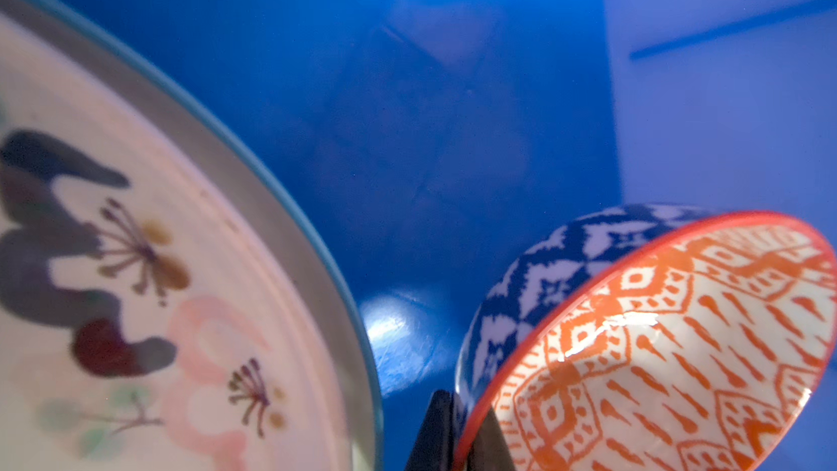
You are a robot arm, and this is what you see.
Measured from the fingertips, the orange patterned bowl seen at <645, 395> is 8.1 cm away.
Measured from the fingertips, the cream floral plate seen at <184, 378> is 6.5 cm away.
